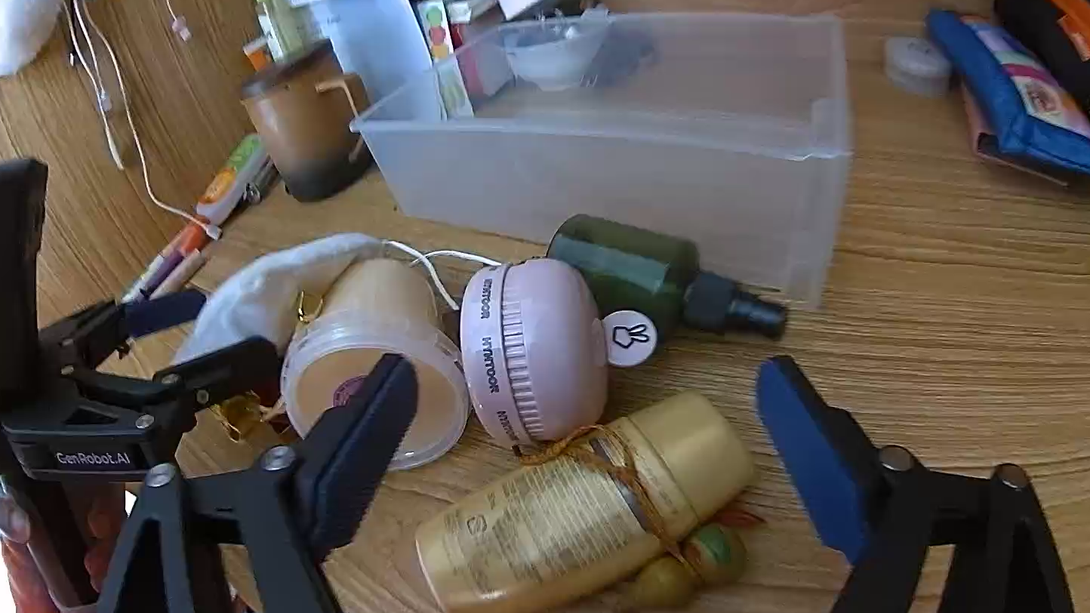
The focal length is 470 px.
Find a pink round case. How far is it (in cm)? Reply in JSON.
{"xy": [531, 349], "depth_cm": 13.0}
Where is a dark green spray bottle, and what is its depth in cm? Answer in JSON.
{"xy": [645, 273], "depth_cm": 16.8}
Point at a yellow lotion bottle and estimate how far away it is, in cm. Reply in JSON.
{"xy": [584, 507], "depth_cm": 11.6}
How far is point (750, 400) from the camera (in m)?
0.159
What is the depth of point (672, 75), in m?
0.315
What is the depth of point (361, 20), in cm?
35.7
